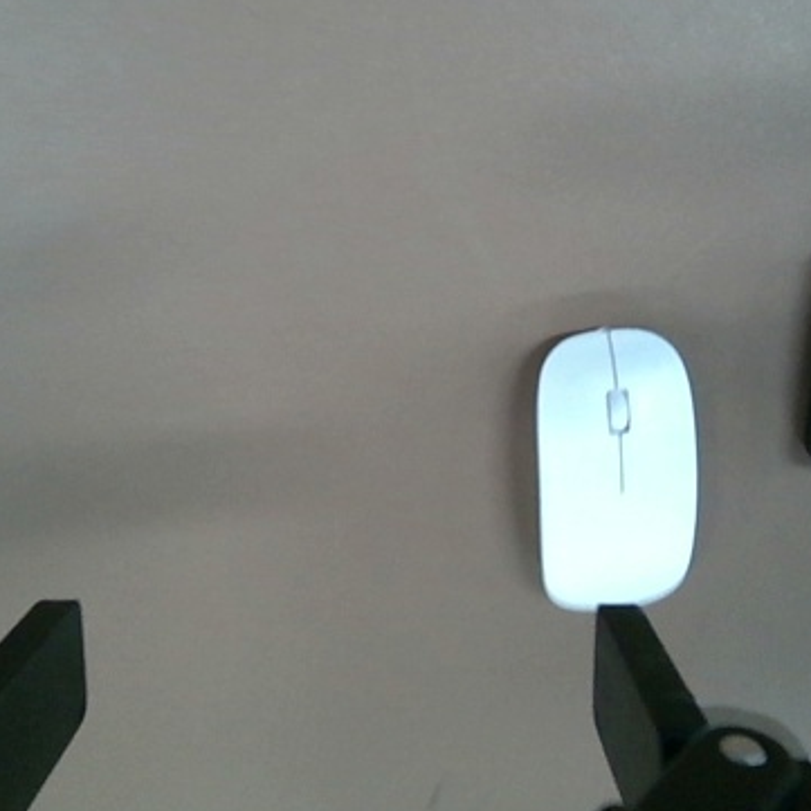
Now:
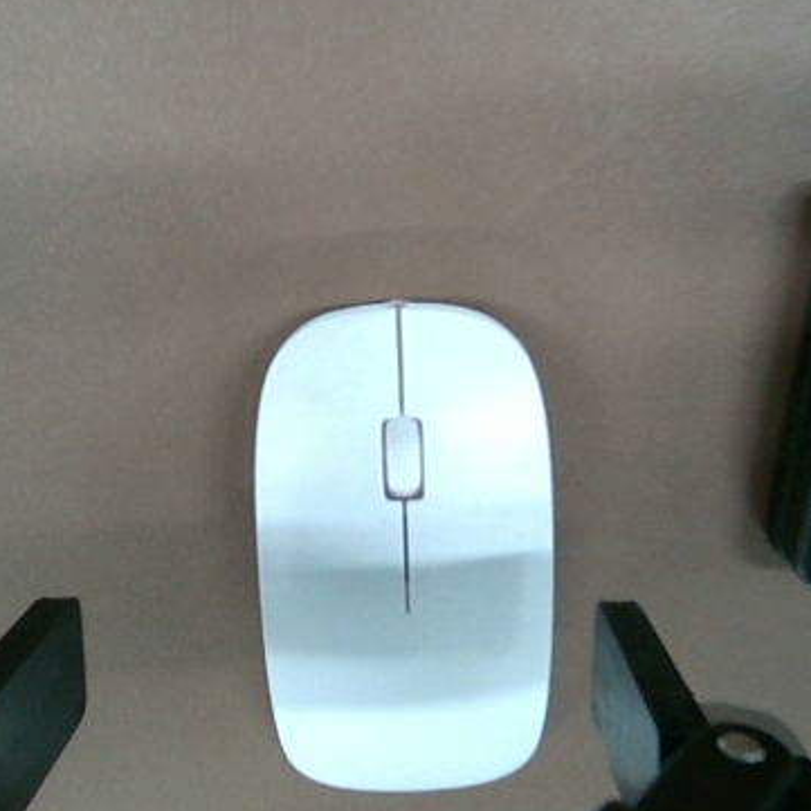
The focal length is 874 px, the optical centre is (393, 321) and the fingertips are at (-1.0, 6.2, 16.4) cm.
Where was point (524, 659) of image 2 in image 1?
[682, 516]
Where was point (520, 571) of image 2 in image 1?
[679, 470]
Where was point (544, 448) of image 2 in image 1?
[690, 403]
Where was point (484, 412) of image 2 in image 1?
[658, 385]
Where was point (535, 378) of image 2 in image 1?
[683, 367]
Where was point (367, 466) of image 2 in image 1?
[599, 415]
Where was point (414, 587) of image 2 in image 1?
[626, 479]
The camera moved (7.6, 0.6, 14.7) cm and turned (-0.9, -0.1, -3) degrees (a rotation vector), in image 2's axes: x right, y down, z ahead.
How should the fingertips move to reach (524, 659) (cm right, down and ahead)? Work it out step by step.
Match in image 1: (682, 516)
Lens distortion: small
Without the rotation = (682, 516) rotated by (0.9, 0.1, 3) degrees = (672, 517)
Disparity in x = 672 - 524 = 148 px
Pixels from centre = 672 - 393 = 279 px
Depth = (focal length × move right - pixels from centre × move ahead) / disparity = (874 × 7.6 - 279 × 14.7) / 148 = (6642.4 - 4101.3) / 148 = 2541.1 / 148 = 17.2 cm
Right of the camera = (x - centre x) × depth / focal length = (524 - 393) × 17.2 / 874 = 2.6 cm
Down from the camera = (y - centre y) × depth / focal length = (659 - 321) × 17.2 / 874 = 6.7 cm
Offset = (right, down, depth) - fingertips = (2.6, 6.7, 17.2) - (-1.0, 6.2, 16.4) = (3.6, 0.5, 0.8) cm
Between the fingers? maybe
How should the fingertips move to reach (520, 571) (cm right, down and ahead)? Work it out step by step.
Match in image 1: (679, 470)
Lens distortion: small
Without the rotation = (679, 470) rotated by (0.9, 0.1, 3) degrees = (672, 471)
Disparity in x = 672 - 520 = 152 px
Pixels from centre = 672 - 393 = 279 px
Depth = (focal length × move right - pixels from centre × move ahead) / disparity = (874 × 7.6 - 279 × 14.7) / 152 = (6642.4 - 4101.3) / 152 = 2541.1 / 152 = 16.7 cm
Right of the camera = (x - centre x) × depth / focal length = (520 - 393) × 16.7 / 874 = 2.4 cm
Down from the camera = (y - centre y) × depth / focal length = (571 - 321) × 16.7 / 874 = 4.8 cm
Offset = (right, down, depth) - fingertips = (2.4, 4.8, 16.7) - (-1.0, 6.2, 16.4) = (3.4, -1.4, 0.3) cm
Between the fingers? maybe
